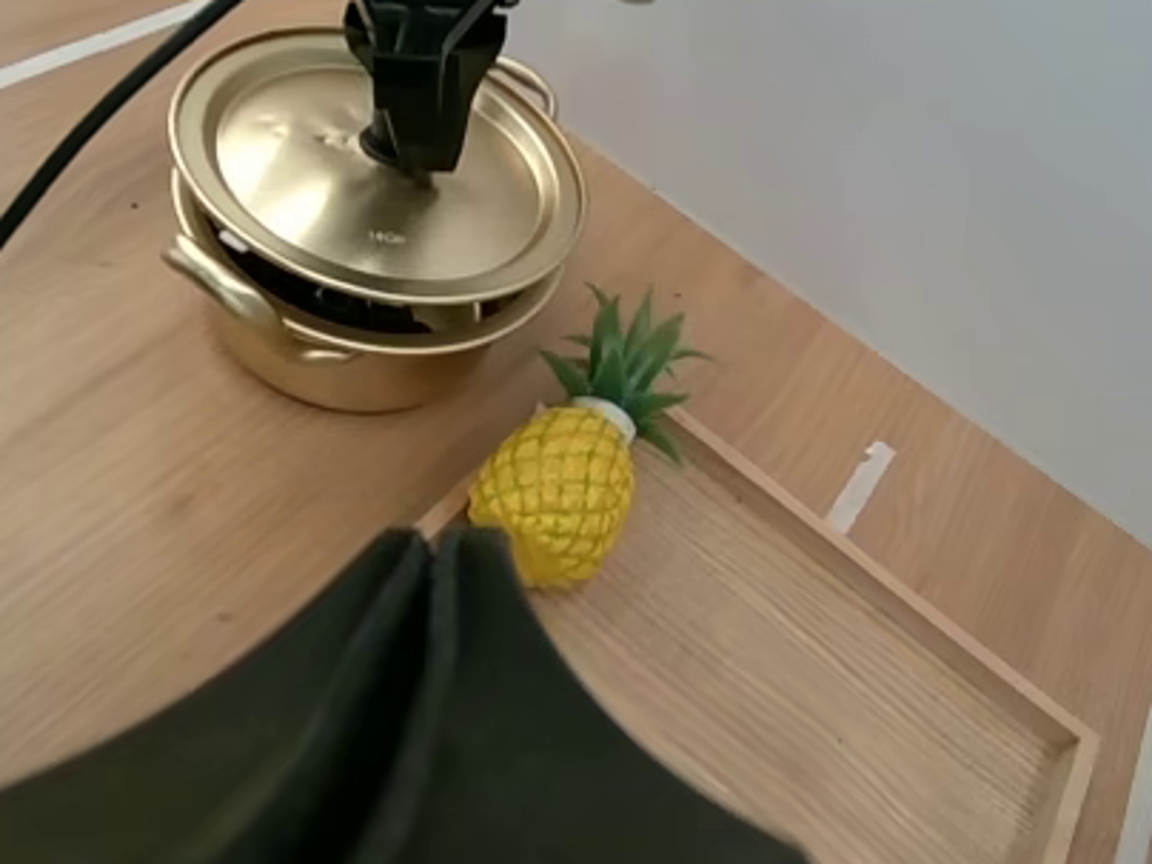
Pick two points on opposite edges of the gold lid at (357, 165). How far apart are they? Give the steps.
Actual span: about 16.6 cm
Opposite edges: (172, 115), (579, 226)
Span in the image = sqrt((579 - 172)^2 + (226 - 115)^2) = 422 px
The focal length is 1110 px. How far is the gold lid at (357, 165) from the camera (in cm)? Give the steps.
Distance from the camera = focal length * actual span / span in the image = 1110 * 16.6 / 422 = 43.7 cm
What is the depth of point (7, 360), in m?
0.437
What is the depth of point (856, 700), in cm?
44.0
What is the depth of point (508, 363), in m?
0.519
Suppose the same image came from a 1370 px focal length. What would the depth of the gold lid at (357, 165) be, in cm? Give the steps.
Distance from the camera = focal length * actual span / span in the image = 1370 * 16.6 / 422 = 53.9 cm
